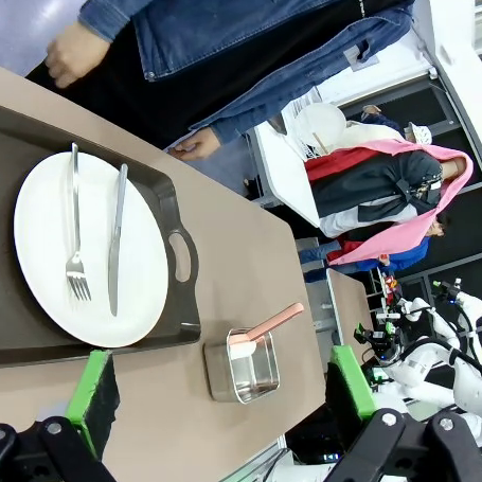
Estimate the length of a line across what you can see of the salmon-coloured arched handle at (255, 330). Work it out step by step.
Physical span: about 13.7 cm
Edge pixels: (229, 344), (303, 307)
Apparent span = sqrt((303 - 229)^2 + (344 - 307)^2) = 83 px
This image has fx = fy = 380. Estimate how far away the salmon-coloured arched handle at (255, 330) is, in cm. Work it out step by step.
Depth = focal length * physical span / apparent span = 380 * 13.7 / 83 = 62.7 cm
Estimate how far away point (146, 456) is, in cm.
44.9
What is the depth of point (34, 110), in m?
0.45
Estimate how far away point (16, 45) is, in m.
1.39
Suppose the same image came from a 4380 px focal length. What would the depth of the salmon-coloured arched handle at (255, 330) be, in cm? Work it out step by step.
Depth = focal length * physical span / apparent span = 4380 * 13.7 / 83 = 723.0 cm
